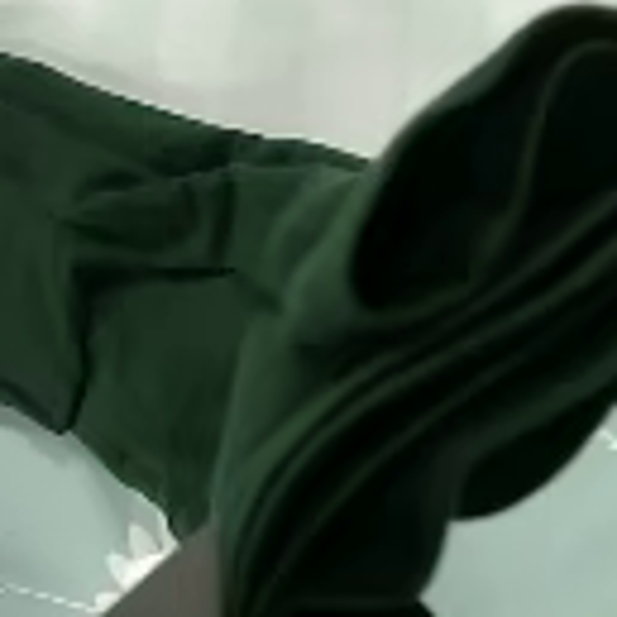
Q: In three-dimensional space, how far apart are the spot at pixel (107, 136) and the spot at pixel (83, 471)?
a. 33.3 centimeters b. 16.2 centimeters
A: b
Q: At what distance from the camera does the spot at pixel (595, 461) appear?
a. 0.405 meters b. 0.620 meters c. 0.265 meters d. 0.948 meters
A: a
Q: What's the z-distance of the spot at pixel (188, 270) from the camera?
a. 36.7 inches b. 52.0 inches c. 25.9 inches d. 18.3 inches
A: d
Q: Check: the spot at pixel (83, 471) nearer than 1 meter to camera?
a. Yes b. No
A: a
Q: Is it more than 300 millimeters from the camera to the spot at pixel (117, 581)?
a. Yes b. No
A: a
